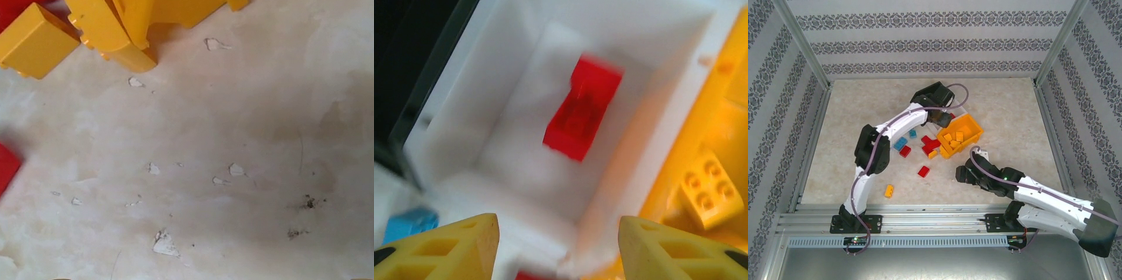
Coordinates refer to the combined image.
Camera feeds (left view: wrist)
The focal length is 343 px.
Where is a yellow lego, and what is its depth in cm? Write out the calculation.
Pixel: (34, 40)
Edges: (9, 67), (60, 19)
Size in pixels = sqrt((60 - 9)^2 + (67 - 19)^2) = 70 px
Actual size: about 4.1 cm
Depth = focal length * actual size / size in pixels = 343 * 4.1 / 70 = 20.1 cm
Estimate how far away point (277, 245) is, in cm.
17.2
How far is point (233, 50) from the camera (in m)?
0.188
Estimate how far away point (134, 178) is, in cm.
19.8
